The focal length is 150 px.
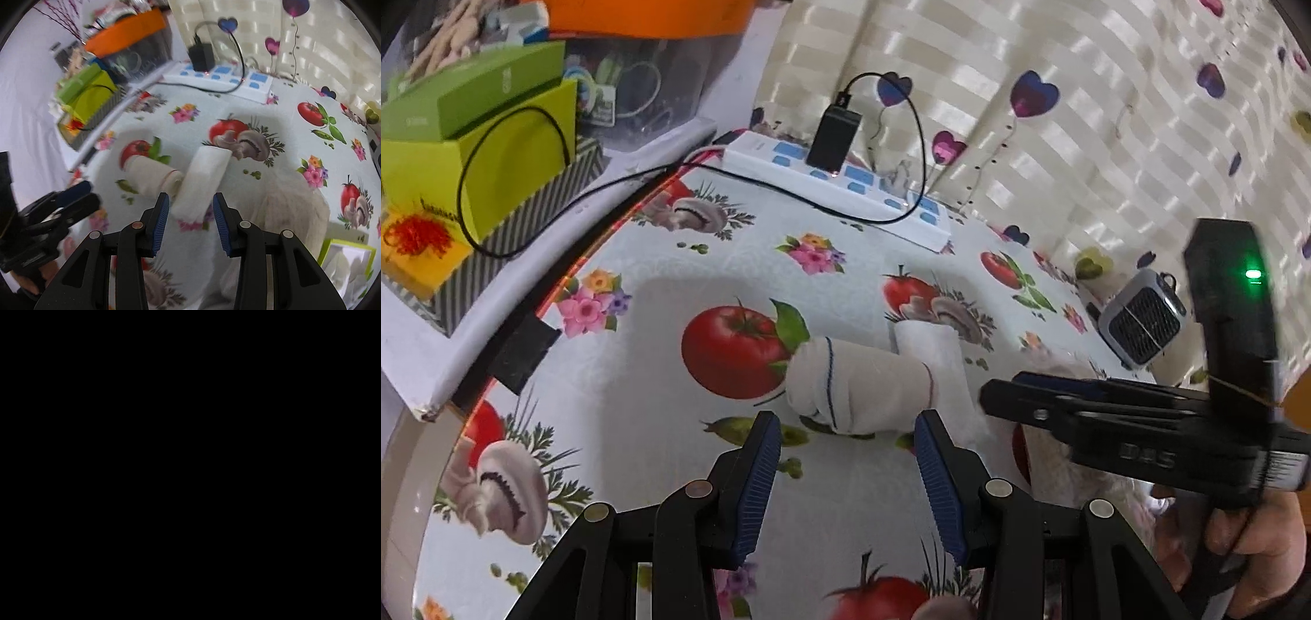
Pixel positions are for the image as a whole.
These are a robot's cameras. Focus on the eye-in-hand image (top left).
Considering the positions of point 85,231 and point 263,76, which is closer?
point 85,231

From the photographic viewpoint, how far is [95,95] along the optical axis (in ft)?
1.046

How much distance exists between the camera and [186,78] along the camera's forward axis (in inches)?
11.76

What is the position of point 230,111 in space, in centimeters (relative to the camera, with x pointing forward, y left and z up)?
(24.5, -7.4, 8.6)

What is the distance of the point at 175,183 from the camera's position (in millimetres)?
169

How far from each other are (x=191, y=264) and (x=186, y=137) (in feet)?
0.618

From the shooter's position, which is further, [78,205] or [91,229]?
[91,229]

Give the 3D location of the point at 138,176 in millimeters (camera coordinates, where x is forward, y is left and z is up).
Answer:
(169, 61, -19)

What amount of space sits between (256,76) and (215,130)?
0.158 meters

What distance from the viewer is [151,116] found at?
0.288 m

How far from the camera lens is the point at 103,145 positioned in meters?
0.288

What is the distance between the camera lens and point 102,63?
336 mm

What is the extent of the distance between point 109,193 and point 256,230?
233 millimetres

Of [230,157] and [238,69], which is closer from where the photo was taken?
[230,157]

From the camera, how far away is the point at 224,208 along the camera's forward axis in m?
0.096

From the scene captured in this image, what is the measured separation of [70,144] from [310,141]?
1.730 ft

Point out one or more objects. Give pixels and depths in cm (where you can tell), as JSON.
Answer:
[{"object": "fluffy cream cloth", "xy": [293, 214], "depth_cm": 14.1}, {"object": "green-rimmed box", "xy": [348, 260]}, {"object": "white roll", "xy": [202, 183], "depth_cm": 17.1}]

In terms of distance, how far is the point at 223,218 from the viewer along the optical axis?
87 mm
